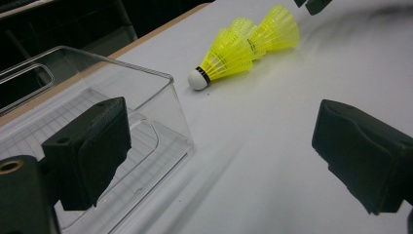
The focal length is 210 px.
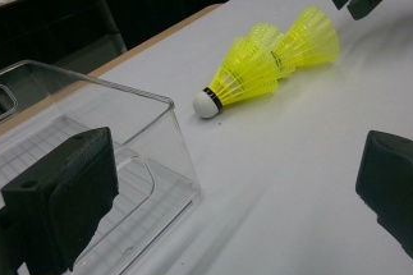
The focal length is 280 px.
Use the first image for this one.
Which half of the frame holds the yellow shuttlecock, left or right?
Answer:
right
